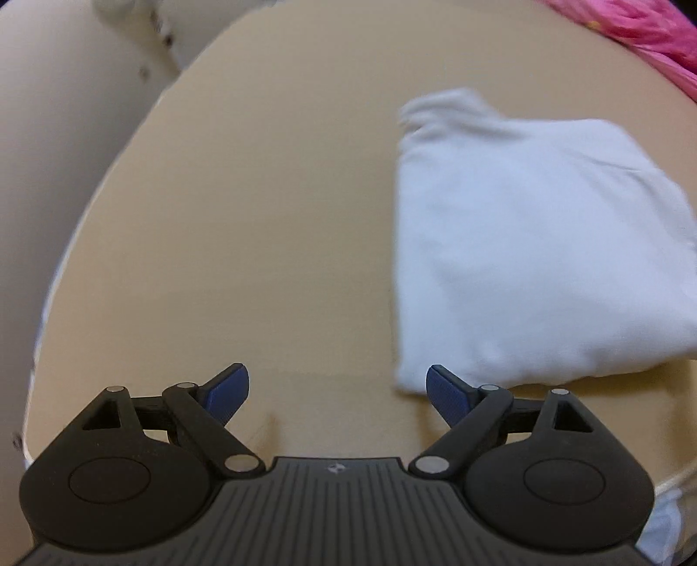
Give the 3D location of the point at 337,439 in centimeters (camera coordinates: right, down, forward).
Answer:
(0.1, 8.1, 18.0)

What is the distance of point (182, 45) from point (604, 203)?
2.649 m

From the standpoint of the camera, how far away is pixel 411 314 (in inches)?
7.15

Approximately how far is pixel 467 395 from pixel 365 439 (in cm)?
8.8

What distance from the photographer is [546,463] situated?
0.055 metres

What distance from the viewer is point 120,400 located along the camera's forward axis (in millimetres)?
81

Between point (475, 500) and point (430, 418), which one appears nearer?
point (475, 500)

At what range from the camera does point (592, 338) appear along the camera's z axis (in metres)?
0.145

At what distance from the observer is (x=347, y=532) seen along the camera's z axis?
46 mm

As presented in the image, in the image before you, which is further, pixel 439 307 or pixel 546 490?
pixel 439 307

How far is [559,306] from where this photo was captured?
159 millimetres

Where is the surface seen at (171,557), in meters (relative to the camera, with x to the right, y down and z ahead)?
(-0.027, 0.042, 0.035)

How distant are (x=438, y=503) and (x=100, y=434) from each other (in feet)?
0.267

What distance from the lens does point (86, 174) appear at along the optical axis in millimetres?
1329

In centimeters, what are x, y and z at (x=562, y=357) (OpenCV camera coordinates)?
(13.0, 3.1, 14.9)

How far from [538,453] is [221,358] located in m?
0.207

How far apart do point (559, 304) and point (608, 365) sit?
2.01 inches

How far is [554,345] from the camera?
0.153 m

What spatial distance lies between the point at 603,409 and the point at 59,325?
0.512 meters

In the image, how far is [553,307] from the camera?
0.525ft
